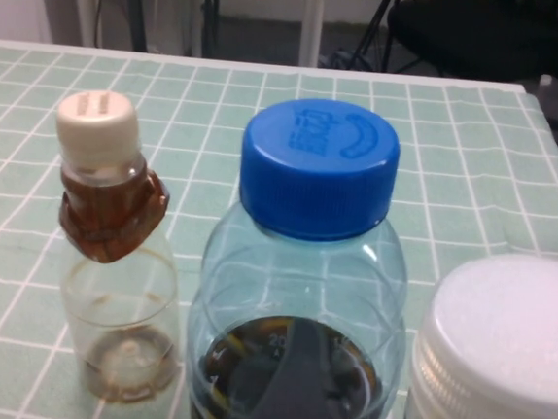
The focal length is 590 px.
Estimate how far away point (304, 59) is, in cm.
113.2
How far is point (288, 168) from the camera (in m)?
0.137
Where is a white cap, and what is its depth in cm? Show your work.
Pixel: (96, 121)
Opposite edges: (56, 130), (137, 130)
Apparent size = 137 - 56 = 81 px
Real size ≈ 2.9 cm
Distance from the camera = focal length * real size / apparent size = 590 * 2.9 / 81 = 21.1 cm
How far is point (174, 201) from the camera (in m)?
0.446
